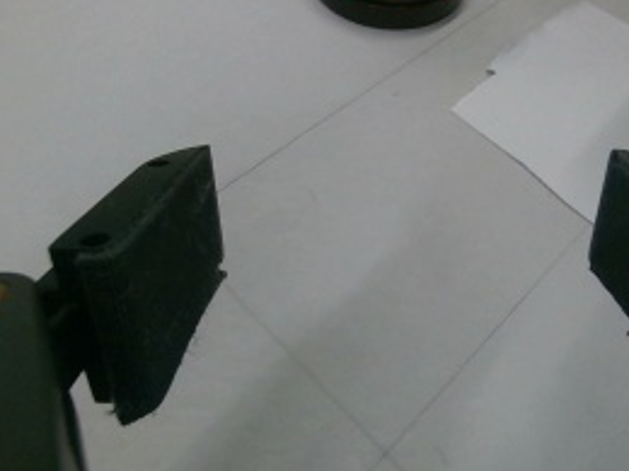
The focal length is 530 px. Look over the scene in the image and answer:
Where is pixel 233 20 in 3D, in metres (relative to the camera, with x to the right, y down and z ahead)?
(-0.032, -0.087, 0.215)

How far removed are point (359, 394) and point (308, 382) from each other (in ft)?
0.04

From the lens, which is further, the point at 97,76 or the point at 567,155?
the point at 97,76

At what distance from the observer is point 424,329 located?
147 millimetres

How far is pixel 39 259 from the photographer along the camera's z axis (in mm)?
159

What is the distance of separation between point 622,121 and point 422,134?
0.259 ft

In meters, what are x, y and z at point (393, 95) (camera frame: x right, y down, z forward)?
(0.030, -0.053, 0.194)

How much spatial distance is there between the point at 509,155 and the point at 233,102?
0.10 metres

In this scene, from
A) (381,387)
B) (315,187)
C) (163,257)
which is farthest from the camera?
(315,187)

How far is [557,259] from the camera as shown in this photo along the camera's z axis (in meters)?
0.16

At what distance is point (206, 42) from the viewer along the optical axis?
208 millimetres

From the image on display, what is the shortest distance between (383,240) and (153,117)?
9.2 cm

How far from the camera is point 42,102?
19.1 centimetres

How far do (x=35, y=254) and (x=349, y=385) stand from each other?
9.8 cm

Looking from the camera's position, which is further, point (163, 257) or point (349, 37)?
point (349, 37)

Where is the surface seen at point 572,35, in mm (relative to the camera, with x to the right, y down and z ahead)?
(110, -86, 211)

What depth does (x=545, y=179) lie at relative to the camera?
0.567ft

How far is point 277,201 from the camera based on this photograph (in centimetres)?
17.0

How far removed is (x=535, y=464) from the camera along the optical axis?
0.13m

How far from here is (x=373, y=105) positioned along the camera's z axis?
0.626 feet

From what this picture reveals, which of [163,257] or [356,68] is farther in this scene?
[356,68]

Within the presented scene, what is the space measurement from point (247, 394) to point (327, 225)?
0.06 m

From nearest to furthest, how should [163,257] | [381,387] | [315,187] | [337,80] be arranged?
[163,257] < [381,387] < [315,187] < [337,80]
